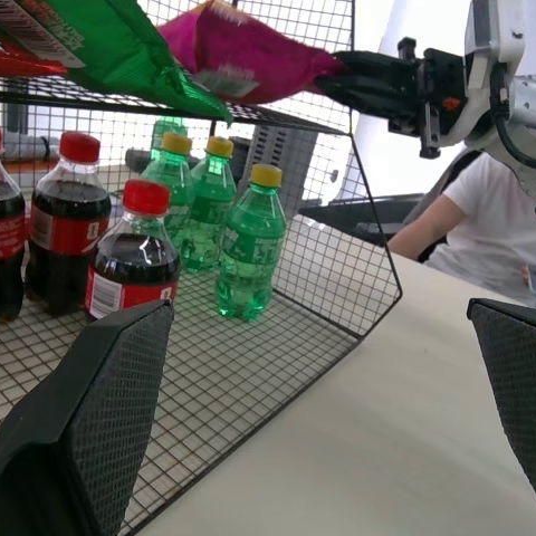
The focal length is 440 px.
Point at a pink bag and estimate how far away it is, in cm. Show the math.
Location: (240, 58)
Opposite edges: (168, 23), (306, 90)
Apparent size = sqrt((306 - 168)^2 + (90 - 23)^2) = 153 px
Real size ≈ 10.7 cm
Depth = focal length * real size / apparent size = 440 * 10.7 / 153 = 30.8 cm
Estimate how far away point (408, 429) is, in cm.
36.6
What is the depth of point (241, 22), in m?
0.29
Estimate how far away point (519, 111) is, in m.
0.32
